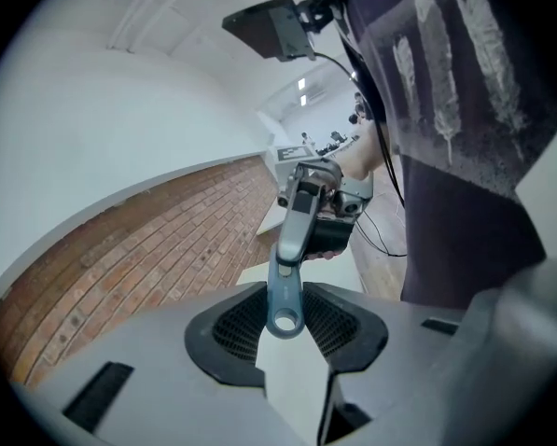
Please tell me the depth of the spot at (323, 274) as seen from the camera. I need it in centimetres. 43.8 cm
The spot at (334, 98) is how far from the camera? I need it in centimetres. 324.3 cm
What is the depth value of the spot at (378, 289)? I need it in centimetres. 91.8 cm
